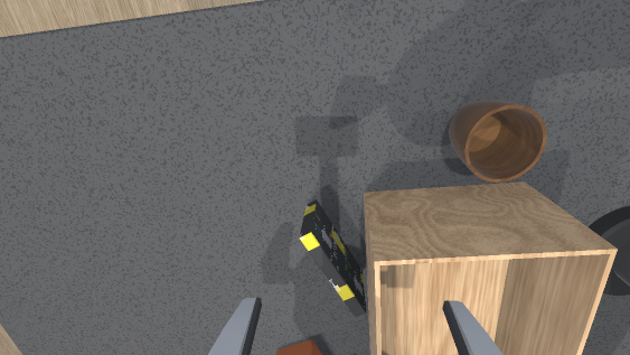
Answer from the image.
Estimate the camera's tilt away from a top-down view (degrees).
About 21°.
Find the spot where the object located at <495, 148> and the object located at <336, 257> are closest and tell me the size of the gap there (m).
About 0.122 m.
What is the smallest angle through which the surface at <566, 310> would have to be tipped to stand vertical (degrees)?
About 0°.
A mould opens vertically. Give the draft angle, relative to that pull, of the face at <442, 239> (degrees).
About 0°.
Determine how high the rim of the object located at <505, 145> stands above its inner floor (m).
About 0.054 m.
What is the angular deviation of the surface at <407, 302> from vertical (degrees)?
About 90°.
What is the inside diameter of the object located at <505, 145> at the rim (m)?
About 0.048 m.
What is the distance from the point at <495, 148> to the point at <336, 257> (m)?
About 0.158 m.
